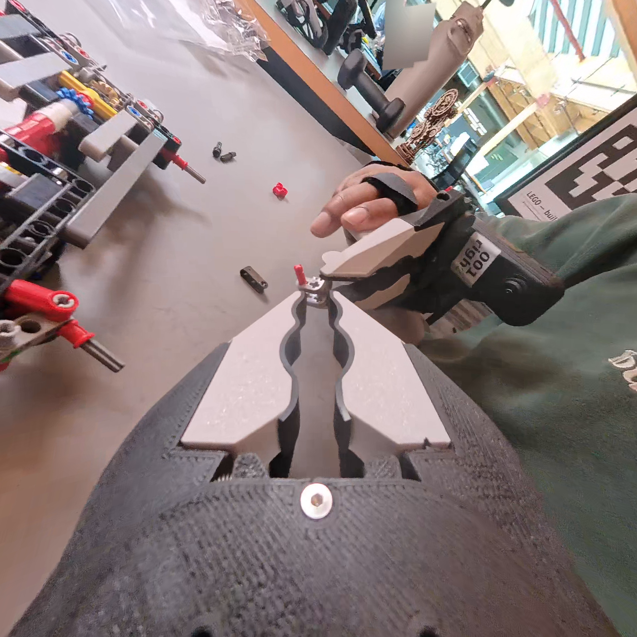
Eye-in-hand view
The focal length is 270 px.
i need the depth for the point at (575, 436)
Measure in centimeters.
19.3 cm
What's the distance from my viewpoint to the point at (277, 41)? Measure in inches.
18.9 in
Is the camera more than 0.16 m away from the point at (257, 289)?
yes
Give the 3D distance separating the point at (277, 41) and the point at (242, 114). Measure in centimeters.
26.2 cm
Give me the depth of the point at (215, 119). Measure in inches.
11.9 in
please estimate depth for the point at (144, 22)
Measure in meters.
0.284 m
